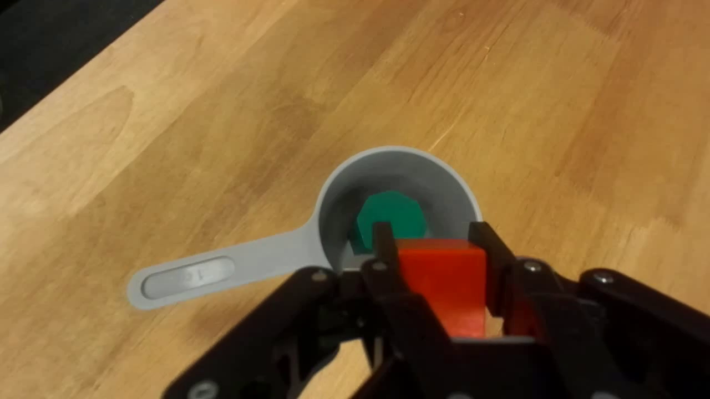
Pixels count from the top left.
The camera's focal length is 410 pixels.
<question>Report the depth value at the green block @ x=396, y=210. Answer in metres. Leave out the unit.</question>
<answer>0.220</answer>
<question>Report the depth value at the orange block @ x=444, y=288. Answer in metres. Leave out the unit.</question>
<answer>0.147</answer>
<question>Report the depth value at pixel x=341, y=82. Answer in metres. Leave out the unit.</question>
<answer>0.294</answer>
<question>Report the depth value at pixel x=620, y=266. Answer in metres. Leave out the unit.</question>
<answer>0.279</answer>
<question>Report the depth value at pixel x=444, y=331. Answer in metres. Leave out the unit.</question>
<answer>0.091</answer>
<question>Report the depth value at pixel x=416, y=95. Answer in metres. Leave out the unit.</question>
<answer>0.300</answer>
